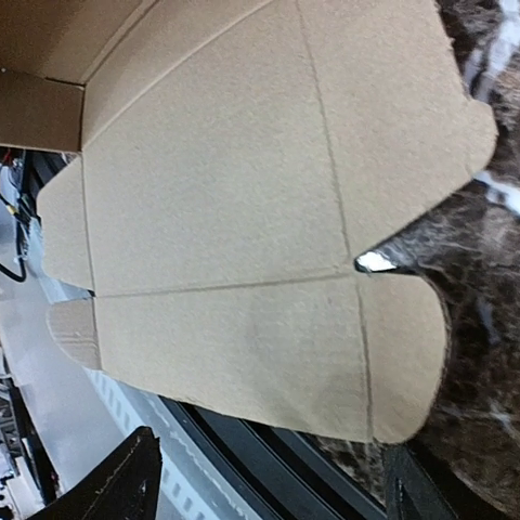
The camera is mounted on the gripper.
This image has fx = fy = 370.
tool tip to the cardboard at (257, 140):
93 mm.
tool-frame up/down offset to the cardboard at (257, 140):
73 mm up.
